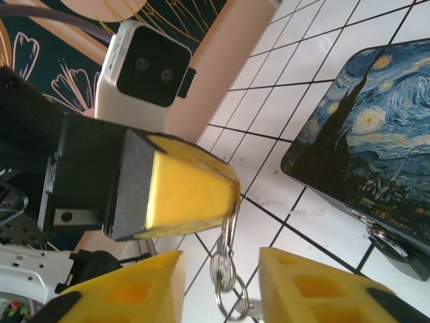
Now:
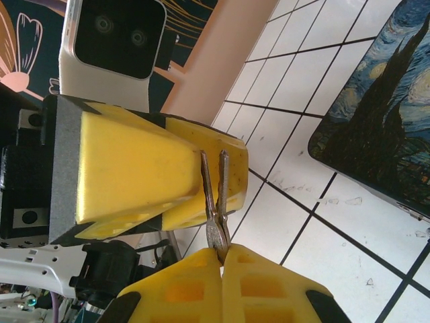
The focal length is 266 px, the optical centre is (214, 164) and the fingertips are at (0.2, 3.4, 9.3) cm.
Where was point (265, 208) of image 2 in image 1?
[244, 220]
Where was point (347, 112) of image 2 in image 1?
[310, 137]
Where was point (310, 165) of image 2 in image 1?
[282, 183]
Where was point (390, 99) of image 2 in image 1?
[340, 129]
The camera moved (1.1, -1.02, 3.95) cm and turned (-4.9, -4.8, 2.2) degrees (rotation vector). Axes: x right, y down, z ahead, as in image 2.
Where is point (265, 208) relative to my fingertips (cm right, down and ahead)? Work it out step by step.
In image 1: (244, 220)
Lens distortion: small, but the parallax is too slight for a reliable depth
Estimated depth ≈ 33.1 cm
Right of the camera = (x − centre x) × depth ÷ focal length = (265 − 214) × 33.1 ÷ 266 = 6.3 cm
Down from the camera = (y − centre y) × depth ÷ focal length = (208 − 164) × 33.1 ÷ 266 = 5.5 cm
Offset = (right, down, depth) − fingertips = (6.3, 5.5, 33.1) − (0.2, 3.4, 9.3) = (6.1, 2.1, 23.8) cm
Between the fingers? no
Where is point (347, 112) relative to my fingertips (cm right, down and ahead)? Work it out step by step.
In image 1: (310, 137)
Lens distortion: small
Without the rotation = (310, 137) rotated by (4.9, 4.8, -2.2) degrees = (336, 108)
Disparity in x = 336 − 347 = -11 px
Pixels from centre = 336 − 214 = 122 px
Depth = (focal length × move right − pixels from centre × move ahead) ÷ disparity = (266 × 1.1 − 122 × 3.95) ÷ (-11) = (292.6 − 481.9) ÷ (-11) = -189.3 ÷ (-11) = 17.2 cm
Right of the camera = (x − centre x) × depth ÷ focal length = (347 − 214) × 17.2 ÷ 266 = 8.6 cm
Down from the camera = (y − centre y) × depth ÷ focal length = (112 − 164) × 17.2 ÷ 266 = -3.4 cm
Offset = (right, down, depth) − fingertips = (8.6, -3.4, 17.2) − (0.2, 3.4, 9.3) = (8.4, -6.8, 7.9) cm
Between the fingers? no
